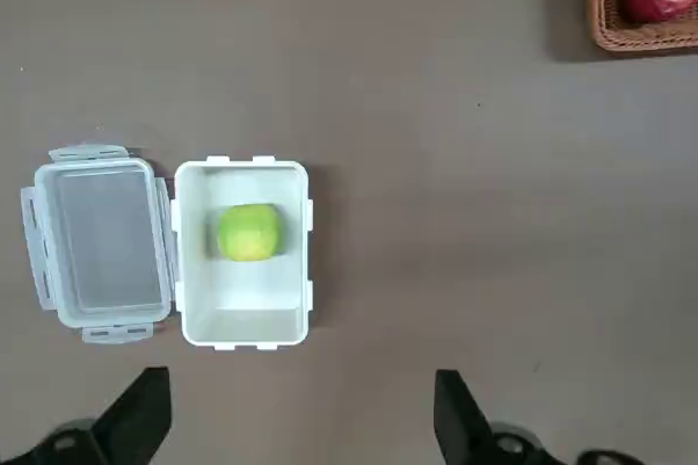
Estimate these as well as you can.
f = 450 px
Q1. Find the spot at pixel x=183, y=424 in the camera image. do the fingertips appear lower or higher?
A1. higher

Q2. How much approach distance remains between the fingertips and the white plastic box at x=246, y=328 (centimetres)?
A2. 40.6 cm

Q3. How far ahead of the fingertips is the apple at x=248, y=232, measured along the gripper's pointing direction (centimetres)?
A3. 36.7 cm

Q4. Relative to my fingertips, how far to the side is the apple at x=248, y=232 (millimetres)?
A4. left 91 mm

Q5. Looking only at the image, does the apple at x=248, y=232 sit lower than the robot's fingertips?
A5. no

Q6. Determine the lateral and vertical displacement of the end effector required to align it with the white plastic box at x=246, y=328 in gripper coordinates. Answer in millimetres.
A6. left 105 mm, down 128 mm

